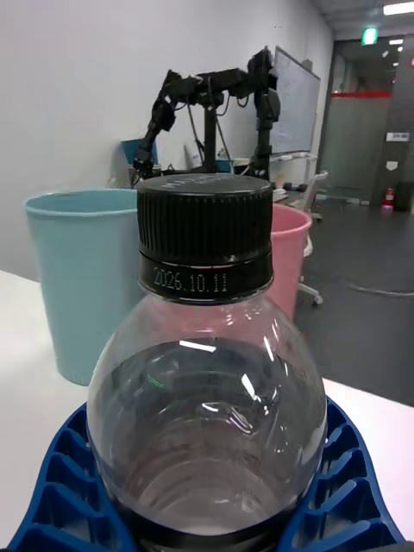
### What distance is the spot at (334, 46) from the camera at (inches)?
The camera is 215.5 inches from the spot at (334, 46).

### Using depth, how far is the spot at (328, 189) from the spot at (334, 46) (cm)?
It's about 230.1 centimetres.

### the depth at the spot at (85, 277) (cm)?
Its depth is about 36.2 centimetres.

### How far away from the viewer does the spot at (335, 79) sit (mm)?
Approximately 5691 millimetres.

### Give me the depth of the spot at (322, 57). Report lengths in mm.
The depth is 5003 millimetres.

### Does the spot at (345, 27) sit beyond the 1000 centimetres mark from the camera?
no

